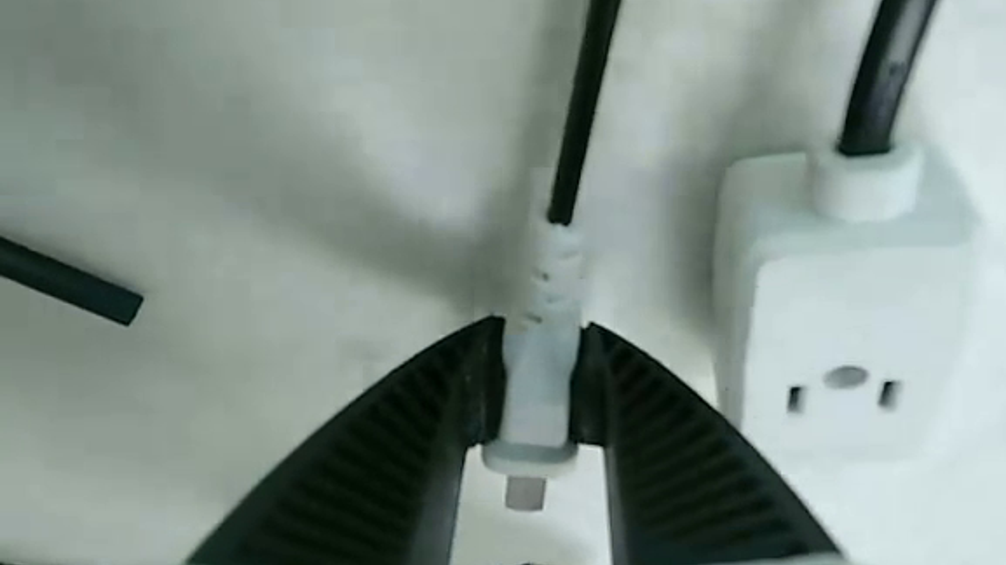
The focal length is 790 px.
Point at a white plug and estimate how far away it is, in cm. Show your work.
Location: (846, 255)
Opposite edges: (715, 300), (968, 300)
Size in the image = 968 - 715 = 253 px
Physical size ≈ 3.3 cm
Depth = focal length * physical size / size in the image = 790 * 3.3 / 253 = 10.3 cm
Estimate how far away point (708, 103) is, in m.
0.100
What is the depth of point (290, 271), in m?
0.130
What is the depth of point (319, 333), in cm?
14.2
